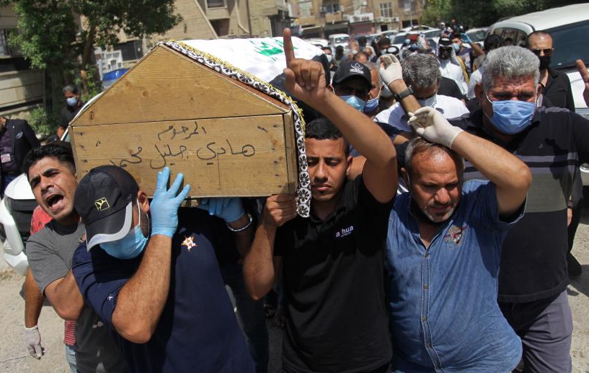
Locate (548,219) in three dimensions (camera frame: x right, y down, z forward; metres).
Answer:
(1.22, 0.16, 2.57)

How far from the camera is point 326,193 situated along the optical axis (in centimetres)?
226

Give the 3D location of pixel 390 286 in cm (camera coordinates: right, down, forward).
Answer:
(43, 44, 240)

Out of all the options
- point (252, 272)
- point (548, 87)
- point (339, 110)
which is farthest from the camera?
point (548, 87)

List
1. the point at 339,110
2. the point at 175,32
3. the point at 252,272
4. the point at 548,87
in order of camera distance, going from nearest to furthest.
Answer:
the point at 339,110 < the point at 252,272 < the point at 548,87 < the point at 175,32

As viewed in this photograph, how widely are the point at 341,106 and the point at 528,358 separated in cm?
172

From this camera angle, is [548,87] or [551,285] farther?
[548,87]

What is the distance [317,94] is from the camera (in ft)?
6.12

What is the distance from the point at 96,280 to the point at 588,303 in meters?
3.90

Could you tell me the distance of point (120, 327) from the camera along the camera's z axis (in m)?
1.96

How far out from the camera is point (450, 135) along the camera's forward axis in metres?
2.08

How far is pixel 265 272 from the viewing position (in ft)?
7.31

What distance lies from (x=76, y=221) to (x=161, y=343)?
32.0 inches

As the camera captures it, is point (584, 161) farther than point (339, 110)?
Yes

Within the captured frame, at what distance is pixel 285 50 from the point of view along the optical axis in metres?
1.90

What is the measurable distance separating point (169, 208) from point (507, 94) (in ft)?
5.46

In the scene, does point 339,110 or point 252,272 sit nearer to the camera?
point 339,110

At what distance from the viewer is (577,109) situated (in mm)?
5680

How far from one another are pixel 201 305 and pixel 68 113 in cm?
777

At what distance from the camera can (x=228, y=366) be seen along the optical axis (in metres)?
2.25

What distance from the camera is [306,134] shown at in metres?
2.31

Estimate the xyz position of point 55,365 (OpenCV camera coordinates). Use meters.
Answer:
(-1.98, 1.48, 4.56)

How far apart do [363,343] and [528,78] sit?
1462mm
